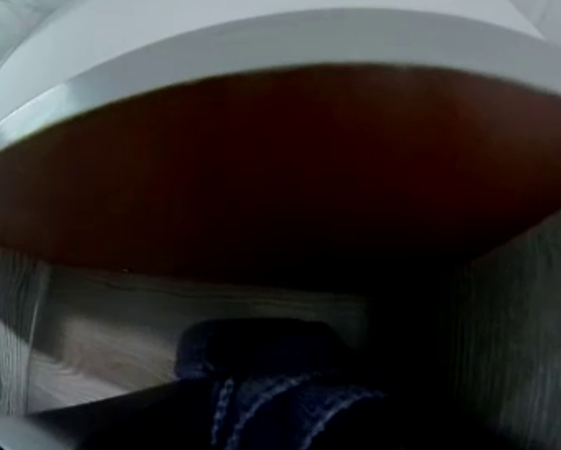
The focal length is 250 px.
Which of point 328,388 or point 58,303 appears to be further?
point 58,303

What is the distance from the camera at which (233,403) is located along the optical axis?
0.238ft

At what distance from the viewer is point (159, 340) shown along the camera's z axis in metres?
0.144

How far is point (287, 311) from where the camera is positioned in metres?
0.141

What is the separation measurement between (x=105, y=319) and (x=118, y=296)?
0.022m

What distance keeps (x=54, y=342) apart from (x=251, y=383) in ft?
0.698

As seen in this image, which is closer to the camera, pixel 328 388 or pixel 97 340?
pixel 328 388

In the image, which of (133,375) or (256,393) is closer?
(256,393)

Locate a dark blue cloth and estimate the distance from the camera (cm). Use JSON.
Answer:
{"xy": [268, 411], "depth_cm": 6.6}

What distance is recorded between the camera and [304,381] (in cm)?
7.2

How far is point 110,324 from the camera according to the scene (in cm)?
15.4

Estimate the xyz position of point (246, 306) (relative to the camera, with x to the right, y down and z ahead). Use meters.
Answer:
(-0.020, 0.050, 0.146)

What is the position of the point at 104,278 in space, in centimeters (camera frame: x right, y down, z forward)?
(-14.4, 4.1, 16.9)

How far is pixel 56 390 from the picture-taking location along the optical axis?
0.135m

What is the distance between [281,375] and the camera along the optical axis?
0.076m

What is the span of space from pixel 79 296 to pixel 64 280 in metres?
0.029

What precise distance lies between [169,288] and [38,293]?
15.7 cm

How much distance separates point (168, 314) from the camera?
0.151 m
